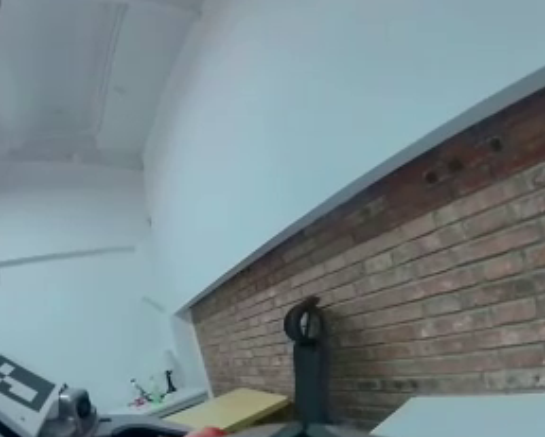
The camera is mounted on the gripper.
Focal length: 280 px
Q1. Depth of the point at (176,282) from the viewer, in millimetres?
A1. Its depth is about 2145 millimetres.

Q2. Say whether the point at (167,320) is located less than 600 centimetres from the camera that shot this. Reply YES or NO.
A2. YES.

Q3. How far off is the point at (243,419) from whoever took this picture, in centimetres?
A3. It's about 107.1 centimetres away.

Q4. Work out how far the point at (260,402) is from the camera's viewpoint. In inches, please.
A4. 48.9 inches, roughly.

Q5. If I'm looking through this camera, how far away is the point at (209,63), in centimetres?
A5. About 164.2 centimetres.

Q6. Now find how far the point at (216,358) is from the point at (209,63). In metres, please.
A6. Around 1.946 metres.

